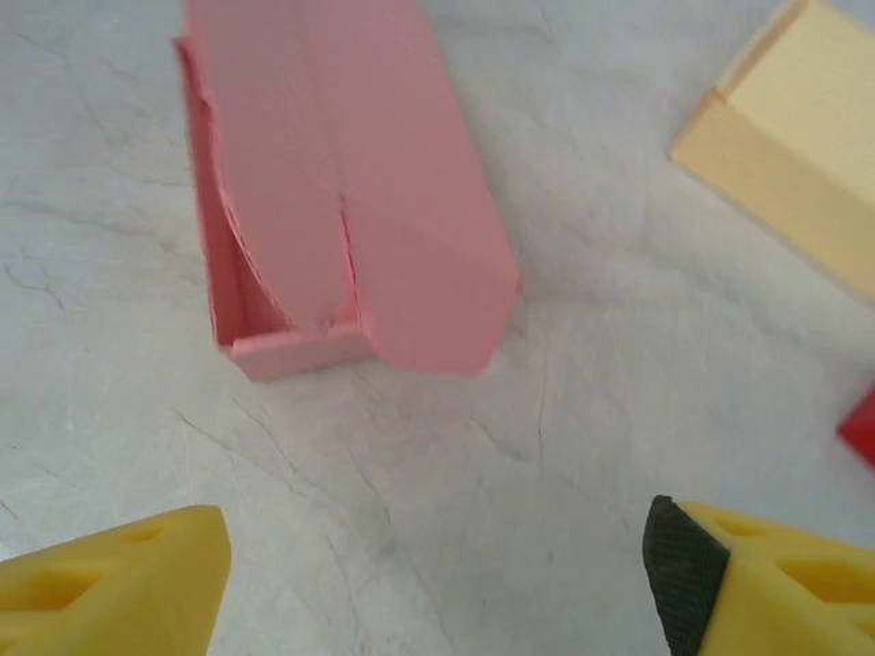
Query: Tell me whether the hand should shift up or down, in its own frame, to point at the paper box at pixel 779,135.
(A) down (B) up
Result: (B)
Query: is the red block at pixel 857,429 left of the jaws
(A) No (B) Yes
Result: (A)
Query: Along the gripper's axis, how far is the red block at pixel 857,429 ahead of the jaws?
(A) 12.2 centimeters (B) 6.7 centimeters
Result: (A)
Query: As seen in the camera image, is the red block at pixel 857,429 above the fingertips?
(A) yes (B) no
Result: (A)
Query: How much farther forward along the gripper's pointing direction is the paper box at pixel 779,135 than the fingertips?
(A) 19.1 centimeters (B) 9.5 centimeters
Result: (A)
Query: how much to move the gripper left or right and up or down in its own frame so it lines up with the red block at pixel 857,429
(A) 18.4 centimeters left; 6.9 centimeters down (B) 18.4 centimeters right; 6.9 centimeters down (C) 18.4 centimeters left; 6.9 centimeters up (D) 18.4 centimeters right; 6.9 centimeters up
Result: (B)
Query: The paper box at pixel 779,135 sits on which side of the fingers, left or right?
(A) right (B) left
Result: (A)
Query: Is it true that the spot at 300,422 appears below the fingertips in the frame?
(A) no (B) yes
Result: (A)
